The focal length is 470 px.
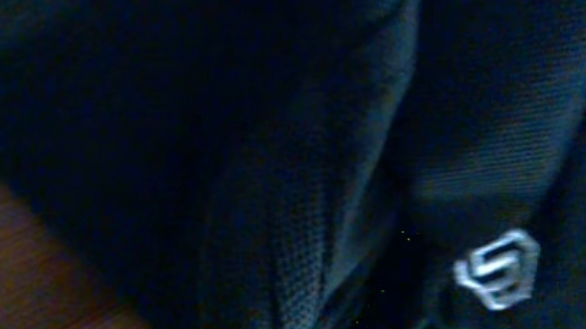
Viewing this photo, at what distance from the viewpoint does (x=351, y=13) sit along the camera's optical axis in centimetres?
8.7

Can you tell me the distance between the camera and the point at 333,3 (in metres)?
0.09

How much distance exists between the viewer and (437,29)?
92 millimetres

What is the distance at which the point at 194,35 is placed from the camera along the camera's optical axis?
0.307 ft

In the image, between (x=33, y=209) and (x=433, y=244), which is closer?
(x=33, y=209)

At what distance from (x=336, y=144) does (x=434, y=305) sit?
0.05 m

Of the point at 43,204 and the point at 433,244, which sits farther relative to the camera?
the point at 433,244

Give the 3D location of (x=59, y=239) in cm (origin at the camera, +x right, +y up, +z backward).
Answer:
(-4.6, -1.5, -8.6)

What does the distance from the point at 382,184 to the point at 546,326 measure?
0.04m

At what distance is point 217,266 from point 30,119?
0.04 metres

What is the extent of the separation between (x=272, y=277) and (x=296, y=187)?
16mm

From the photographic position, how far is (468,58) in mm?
91

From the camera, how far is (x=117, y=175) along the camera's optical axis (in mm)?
89

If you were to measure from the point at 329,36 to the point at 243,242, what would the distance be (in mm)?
40

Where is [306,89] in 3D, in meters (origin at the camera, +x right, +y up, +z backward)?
(0.002, 0.014, -0.088)

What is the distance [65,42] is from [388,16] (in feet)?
0.19

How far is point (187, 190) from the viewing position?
93mm

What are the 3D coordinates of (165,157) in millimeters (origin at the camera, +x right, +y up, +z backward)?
(-26, 1, -93)

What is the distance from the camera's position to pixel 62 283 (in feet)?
0.28

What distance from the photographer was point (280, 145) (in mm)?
85
